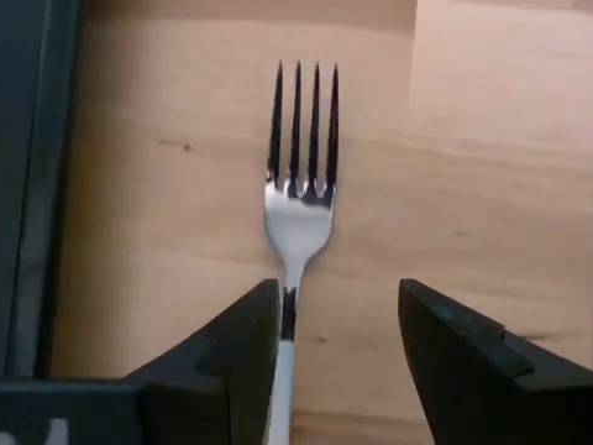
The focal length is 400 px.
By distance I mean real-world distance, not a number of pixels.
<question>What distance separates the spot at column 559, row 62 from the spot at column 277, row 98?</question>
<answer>about 9.9 cm</answer>
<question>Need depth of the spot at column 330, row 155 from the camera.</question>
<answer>about 12.7 cm</answer>
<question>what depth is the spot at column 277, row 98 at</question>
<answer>about 13.2 cm</answer>
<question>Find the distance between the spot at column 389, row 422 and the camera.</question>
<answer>about 12.5 cm</answer>
